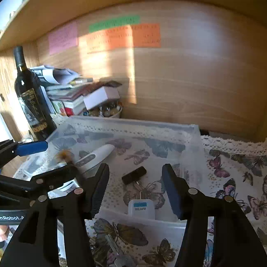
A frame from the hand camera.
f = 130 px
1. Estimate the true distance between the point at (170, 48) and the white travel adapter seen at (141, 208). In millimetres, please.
Roughly 305 mm in a straight line.
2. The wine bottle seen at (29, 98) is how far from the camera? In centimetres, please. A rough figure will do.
I'd estimate 22 cm.
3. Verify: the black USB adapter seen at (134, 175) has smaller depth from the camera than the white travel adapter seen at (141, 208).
no
